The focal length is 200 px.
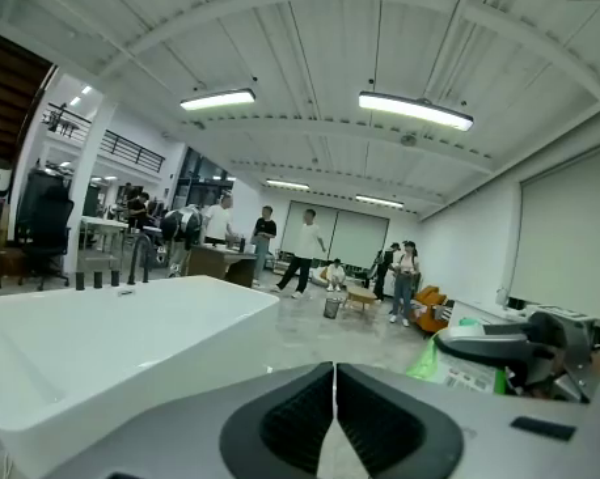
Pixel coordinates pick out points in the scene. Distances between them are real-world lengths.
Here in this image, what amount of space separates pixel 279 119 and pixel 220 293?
292.1 centimetres

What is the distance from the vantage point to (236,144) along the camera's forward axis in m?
4.412

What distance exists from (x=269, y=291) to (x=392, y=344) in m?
2.565

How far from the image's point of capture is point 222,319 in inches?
33.89

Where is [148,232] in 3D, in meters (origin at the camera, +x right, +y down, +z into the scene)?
(-3.017, -0.216, 3.588)

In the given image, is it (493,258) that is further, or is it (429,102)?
(493,258)

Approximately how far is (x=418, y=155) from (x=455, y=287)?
8.330ft

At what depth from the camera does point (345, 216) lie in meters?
5.551

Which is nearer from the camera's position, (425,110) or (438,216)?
(425,110)

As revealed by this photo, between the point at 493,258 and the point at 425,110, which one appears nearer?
the point at 425,110

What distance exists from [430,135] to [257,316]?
3.131m

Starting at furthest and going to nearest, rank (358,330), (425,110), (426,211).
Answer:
(426,211), (358,330), (425,110)

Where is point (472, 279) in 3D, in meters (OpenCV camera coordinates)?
(2.820, 0.589, 2.487)

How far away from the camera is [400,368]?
1.570 m

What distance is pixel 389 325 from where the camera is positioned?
299.4 cm

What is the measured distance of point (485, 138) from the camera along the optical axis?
185.4 centimetres

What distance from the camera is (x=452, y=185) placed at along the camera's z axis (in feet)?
11.147

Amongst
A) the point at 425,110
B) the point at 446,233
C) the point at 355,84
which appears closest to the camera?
the point at 425,110

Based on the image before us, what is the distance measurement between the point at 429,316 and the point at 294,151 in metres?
4.076

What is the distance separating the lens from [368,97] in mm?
1734

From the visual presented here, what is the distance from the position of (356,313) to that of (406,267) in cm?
127.3

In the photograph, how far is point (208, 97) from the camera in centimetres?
229.9

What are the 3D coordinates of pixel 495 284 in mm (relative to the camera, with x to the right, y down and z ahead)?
(2652, 542, 1879)
